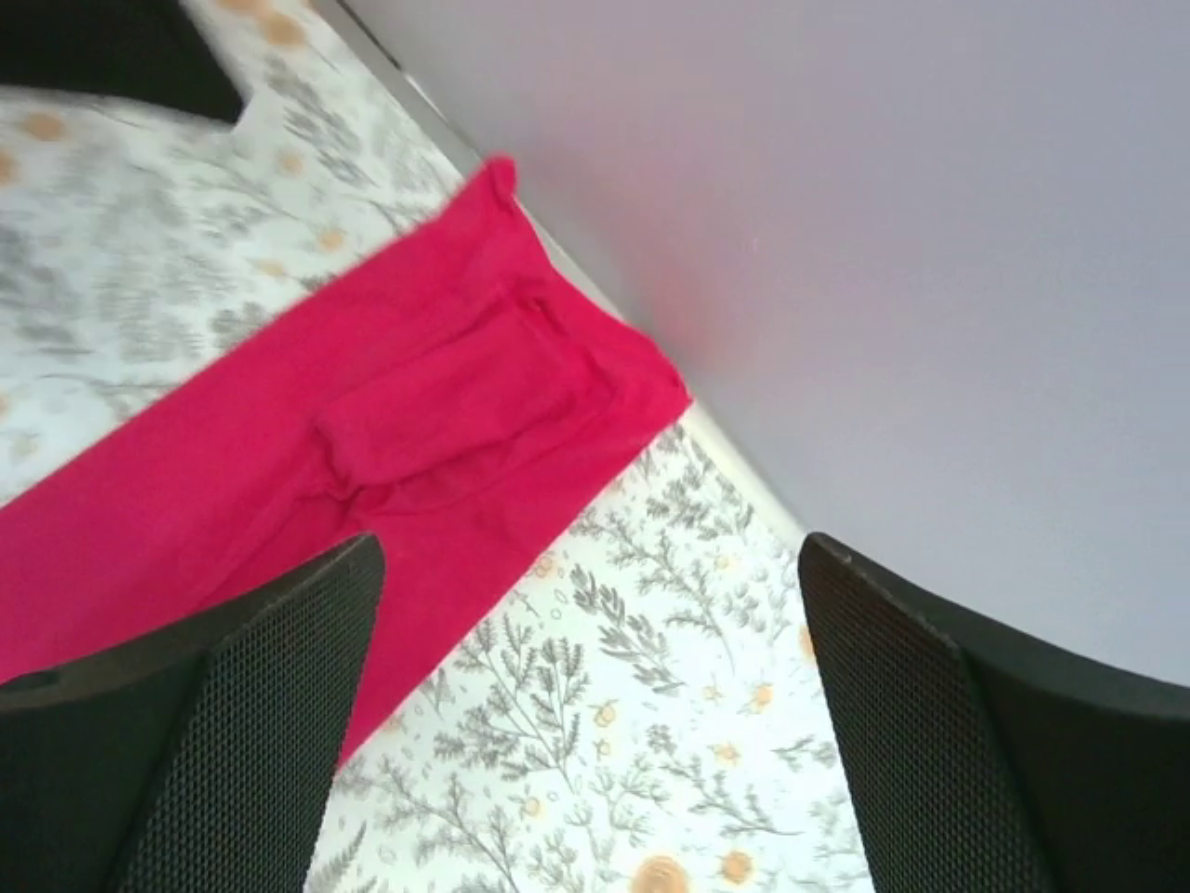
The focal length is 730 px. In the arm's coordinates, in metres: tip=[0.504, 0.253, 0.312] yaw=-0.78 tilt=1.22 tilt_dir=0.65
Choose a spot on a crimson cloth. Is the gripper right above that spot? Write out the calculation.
Crimson cloth: at (449, 400)
Where the gripper would land: (405, 642)
Gap right in the image: about 0.013 m
Gap up in the image: about 0.143 m
Image right, in the arm's axes = (cos(yaw), sin(yaw)) = (cos(-0.78), sin(-0.78)) = (0.711, -0.703)
Image up, in the arm's axes = (-sin(yaw), cos(yaw)) = (0.703, 0.711)
Move = gap right * image right + gap up * image up = 0.013 * (0.711, -0.703) + 0.143 * (0.703, 0.711) = (0.110, 0.093) m
Goal = tip + move = (0.504, 0.253) + (0.110, 0.093) = (0.614, 0.346) m
Length of the move = sqrt(0.110^2 + 0.093^2) = 0.144 m
Lined up (within 0.02 m)? 0.144 >= 0.02, so no
